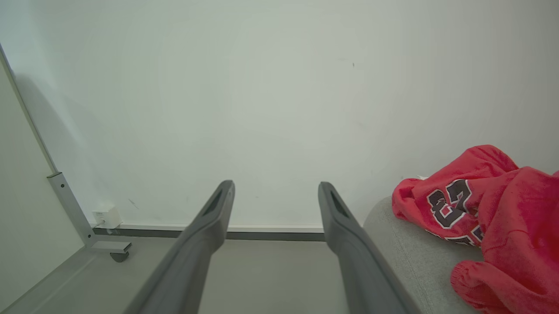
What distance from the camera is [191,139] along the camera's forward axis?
0.723 metres

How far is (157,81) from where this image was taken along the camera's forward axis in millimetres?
658

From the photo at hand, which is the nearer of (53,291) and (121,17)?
(121,17)

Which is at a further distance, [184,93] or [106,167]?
[106,167]

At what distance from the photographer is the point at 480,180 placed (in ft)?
0.877

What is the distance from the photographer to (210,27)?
57.2 centimetres

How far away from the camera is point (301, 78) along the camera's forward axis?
1.930 feet

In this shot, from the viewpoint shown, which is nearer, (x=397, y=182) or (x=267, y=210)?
(x=397, y=182)

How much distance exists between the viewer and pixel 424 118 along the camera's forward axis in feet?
1.893

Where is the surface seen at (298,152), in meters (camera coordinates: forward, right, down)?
(0.680, 0.062, -0.069)

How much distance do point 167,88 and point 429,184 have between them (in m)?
0.736

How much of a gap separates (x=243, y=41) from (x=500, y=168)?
2.020 feet

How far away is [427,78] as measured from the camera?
1.757 ft

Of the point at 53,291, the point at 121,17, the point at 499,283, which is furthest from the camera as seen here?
the point at 53,291

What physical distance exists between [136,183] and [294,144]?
0.653 metres

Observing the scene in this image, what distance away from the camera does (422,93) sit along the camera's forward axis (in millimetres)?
553

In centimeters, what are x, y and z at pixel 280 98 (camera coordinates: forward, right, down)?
(62.0, 0.5, -22.2)

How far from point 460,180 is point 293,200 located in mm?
516

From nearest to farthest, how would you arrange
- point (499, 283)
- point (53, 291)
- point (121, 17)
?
point (499, 283)
point (121, 17)
point (53, 291)

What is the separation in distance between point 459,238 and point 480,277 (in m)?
0.085

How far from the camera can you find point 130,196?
2.877 ft

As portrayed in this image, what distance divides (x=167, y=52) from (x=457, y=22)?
762 mm

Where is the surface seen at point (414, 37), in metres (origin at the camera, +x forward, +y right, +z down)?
(0.504, 0.330, -0.335)
